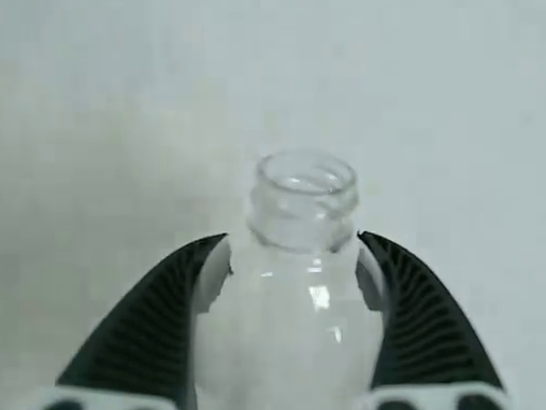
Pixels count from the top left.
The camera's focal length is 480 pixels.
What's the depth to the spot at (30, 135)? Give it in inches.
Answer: 7.0 inches.
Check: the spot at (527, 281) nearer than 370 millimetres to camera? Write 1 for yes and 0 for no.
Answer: 1
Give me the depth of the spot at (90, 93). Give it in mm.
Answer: 183 millimetres.
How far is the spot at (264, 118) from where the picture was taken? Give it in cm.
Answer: 19.3 centimetres.
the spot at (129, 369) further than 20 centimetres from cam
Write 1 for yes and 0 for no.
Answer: 0
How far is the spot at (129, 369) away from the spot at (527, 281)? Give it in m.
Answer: 0.178 metres.
